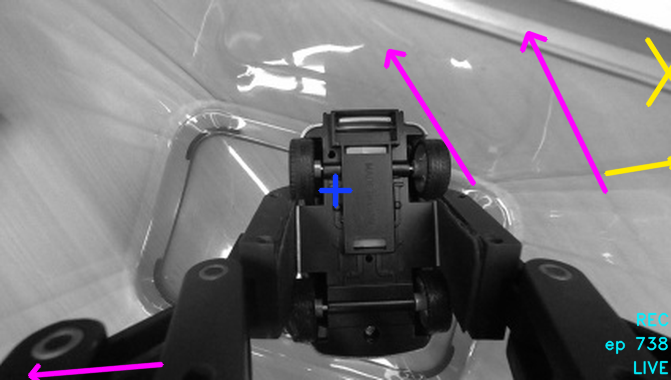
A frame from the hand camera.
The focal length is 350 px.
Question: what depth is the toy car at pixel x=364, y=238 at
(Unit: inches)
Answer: It's about 3.7 inches away.

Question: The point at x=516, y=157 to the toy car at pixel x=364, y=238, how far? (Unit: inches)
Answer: roughly 5.4 inches

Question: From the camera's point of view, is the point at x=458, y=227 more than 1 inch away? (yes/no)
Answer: yes

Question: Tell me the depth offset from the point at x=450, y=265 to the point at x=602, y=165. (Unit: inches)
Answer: 4.1 inches farther.

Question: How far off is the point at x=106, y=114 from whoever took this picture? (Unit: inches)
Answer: Roughly 7.5 inches.

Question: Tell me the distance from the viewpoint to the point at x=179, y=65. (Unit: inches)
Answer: The camera is 7.4 inches from the point at x=179, y=65.

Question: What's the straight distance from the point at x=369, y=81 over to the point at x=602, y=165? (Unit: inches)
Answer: ~5.4 inches

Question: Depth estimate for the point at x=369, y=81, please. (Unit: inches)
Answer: Looks like 7.4 inches.

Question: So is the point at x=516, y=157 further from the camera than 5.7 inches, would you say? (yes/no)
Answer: yes

